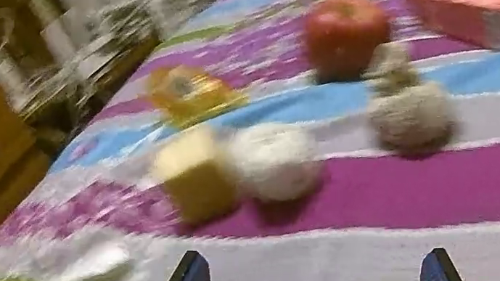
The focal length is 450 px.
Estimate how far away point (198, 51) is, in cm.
57.9
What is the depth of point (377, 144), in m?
0.252
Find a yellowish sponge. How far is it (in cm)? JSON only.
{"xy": [191, 170], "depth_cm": 23.4}
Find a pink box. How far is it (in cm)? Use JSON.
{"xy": [490, 14], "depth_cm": 30.0}
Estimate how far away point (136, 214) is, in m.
0.273
